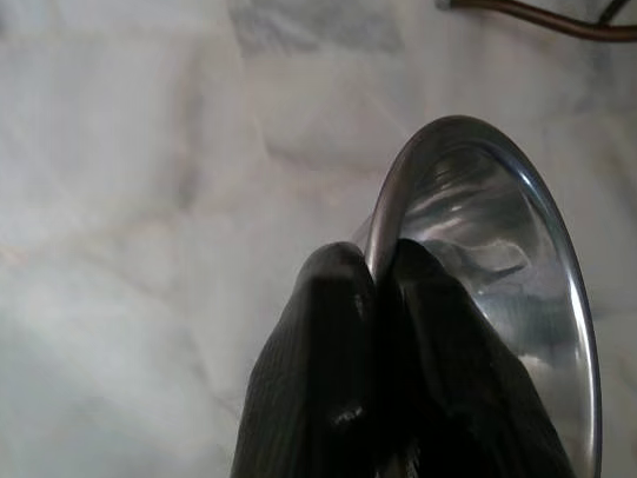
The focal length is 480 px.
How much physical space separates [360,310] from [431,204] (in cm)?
8.6

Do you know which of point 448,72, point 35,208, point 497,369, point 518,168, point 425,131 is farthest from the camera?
point 448,72

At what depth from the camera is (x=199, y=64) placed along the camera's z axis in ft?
2.277

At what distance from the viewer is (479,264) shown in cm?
16.4

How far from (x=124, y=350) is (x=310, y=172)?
0.344 meters

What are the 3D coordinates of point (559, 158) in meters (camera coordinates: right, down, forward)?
(0.392, -0.131, 0.768)

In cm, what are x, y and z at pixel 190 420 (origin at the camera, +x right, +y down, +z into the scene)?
(-16.6, 23.6, 63.8)

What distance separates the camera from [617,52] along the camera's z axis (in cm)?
80.2

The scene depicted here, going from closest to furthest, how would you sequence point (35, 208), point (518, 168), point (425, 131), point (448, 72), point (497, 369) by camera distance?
point (497, 369) < point (425, 131) < point (518, 168) < point (35, 208) < point (448, 72)

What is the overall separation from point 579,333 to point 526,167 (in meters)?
0.064

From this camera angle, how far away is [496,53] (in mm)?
774

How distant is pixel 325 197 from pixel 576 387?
55.1 cm

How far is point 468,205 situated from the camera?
0.154m

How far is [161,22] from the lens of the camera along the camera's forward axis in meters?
0.699

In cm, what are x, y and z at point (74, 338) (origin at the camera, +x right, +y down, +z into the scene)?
(-30.8, 12.6, 62.4)

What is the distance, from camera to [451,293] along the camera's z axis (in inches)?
2.83

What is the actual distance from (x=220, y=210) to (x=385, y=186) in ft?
1.937

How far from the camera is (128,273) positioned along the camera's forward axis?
0.642m

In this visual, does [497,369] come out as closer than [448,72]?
Yes

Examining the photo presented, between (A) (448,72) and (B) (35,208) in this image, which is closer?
(B) (35,208)

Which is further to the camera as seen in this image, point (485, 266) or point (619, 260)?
point (619, 260)

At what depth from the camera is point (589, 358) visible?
0.167m

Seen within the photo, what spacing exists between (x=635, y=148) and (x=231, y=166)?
66.5cm
